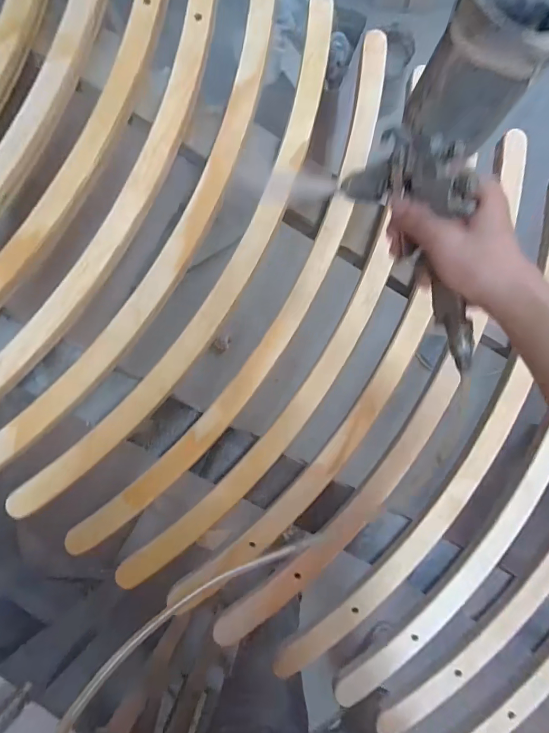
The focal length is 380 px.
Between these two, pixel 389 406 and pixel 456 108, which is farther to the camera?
pixel 389 406

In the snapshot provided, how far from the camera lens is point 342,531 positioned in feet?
1.731

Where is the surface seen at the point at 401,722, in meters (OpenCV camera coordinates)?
(0.186, 0.521, 0.513)

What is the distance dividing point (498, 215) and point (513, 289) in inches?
2.21

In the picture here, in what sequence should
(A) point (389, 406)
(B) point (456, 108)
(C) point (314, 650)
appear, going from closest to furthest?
(B) point (456, 108) → (C) point (314, 650) → (A) point (389, 406)

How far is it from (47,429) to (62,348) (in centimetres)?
12.2

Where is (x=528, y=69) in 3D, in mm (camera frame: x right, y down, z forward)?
(176, -204, 275)

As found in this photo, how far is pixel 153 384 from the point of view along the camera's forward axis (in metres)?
0.550

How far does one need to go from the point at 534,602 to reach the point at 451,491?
213mm

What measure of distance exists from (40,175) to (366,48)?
527mm

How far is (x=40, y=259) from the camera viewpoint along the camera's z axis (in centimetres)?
57.6

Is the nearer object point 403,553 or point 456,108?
point 456,108

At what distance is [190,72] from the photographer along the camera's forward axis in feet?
1.957

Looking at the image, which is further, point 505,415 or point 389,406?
point 389,406

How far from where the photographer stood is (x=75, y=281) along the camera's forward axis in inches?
21.83

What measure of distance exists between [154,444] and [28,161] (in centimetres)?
44.6

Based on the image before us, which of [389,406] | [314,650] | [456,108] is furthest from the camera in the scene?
[389,406]

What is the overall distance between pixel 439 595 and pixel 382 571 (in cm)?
9.7

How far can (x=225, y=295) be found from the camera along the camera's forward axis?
565 millimetres

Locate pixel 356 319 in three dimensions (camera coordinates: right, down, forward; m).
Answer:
(0.122, -0.067, 0.565)

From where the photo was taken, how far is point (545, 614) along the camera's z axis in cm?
53.7

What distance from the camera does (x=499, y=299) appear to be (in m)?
0.299

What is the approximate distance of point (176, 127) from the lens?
59.6 cm
